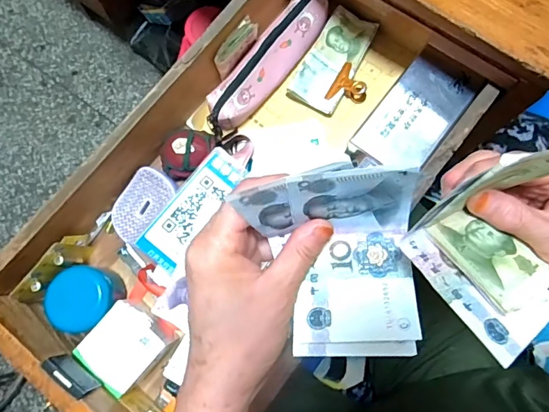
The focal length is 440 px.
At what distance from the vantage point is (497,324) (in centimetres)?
22.9

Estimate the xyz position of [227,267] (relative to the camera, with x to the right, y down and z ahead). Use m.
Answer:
(-0.026, 0.034, 0.254)

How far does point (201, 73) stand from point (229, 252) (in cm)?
32.4

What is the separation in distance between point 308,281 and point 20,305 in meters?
0.38

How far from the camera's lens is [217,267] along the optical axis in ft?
0.83

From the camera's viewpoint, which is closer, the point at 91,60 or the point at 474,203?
the point at 474,203

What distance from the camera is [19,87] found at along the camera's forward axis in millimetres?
1225

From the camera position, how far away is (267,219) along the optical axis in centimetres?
26.6

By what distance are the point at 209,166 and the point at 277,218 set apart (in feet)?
0.85

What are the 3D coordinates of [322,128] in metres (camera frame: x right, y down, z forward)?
(0.059, -0.096, 0.528)

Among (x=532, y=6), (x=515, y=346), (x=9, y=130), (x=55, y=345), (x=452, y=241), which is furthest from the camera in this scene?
(x=9, y=130)

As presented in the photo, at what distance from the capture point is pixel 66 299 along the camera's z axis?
0.49m

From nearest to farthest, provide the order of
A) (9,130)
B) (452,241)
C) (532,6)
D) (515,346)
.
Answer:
(515,346)
(452,241)
(532,6)
(9,130)

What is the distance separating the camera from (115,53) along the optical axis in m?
1.25

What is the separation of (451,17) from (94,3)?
0.95m

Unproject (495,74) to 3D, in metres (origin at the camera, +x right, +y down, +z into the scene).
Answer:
(0.224, -0.133, 0.422)

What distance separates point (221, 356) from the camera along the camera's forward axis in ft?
0.84

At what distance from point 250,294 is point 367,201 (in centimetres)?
8.8

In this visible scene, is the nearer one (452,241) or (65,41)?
(452,241)

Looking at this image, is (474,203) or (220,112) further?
(220,112)

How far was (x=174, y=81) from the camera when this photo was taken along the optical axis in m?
0.48

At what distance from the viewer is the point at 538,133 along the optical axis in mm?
666

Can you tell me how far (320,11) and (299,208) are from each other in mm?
371
